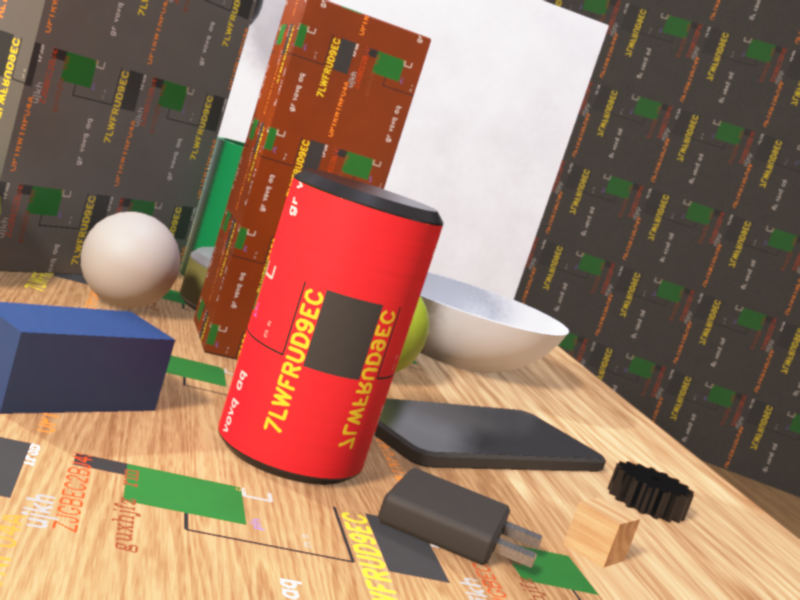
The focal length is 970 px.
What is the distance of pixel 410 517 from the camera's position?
1.247ft

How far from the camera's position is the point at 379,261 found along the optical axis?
0.382m

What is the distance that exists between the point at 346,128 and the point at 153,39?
6.28 inches

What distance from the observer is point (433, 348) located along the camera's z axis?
690 millimetres

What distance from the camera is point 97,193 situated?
60.9cm

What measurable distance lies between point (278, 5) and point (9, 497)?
79.6cm

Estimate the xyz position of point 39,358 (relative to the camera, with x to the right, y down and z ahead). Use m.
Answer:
(-0.140, 0.023, 0.375)

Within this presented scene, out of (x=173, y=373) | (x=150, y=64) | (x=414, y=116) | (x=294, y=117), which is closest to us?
(x=173, y=373)

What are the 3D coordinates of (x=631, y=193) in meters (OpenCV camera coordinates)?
(0.845, -0.389, 3.538)

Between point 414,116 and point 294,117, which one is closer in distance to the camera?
point 294,117

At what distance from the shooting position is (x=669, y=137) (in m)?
3.489

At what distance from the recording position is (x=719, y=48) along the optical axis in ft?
11.229

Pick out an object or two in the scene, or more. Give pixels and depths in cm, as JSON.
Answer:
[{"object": "ball", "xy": [130, 259], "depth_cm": 54.7}, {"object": "plug", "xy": [455, 519], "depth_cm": 37.9}]

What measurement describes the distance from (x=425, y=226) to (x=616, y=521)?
151 millimetres

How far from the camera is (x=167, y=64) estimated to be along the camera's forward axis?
2.033 feet

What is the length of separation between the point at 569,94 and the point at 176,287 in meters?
0.589

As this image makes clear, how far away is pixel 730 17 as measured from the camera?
11.172 feet

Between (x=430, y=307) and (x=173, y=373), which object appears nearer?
(x=173, y=373)
